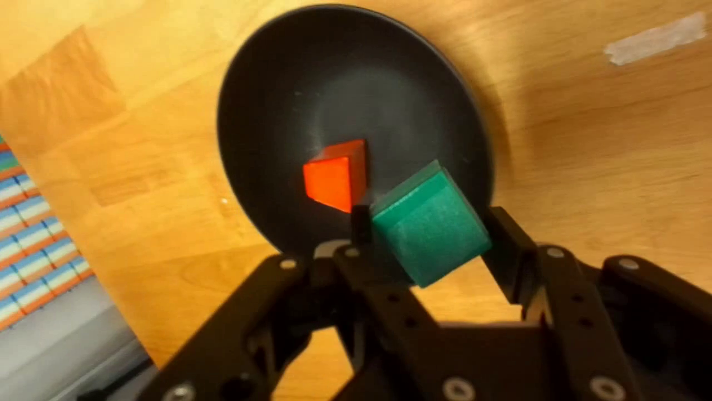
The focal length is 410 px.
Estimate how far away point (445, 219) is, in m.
0.146
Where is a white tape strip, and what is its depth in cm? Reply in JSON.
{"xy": [683, 31], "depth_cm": 20.1}
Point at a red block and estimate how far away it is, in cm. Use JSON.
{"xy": [335, 171], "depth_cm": 25.8}
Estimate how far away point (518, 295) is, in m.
0.136
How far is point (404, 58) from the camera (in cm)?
24.6
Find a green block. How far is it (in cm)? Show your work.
Location: (429, 224)
Endpoints: (393, 252), (466, 200)
Size in the image = sqrt((466 - 393)**2 + (252 - 200)**2) = 90 px
Physical size ~ 3.2 cm
Distance = focal length * physical size / size in the image = 410 * 3.2 / 90 = 14.6 cm
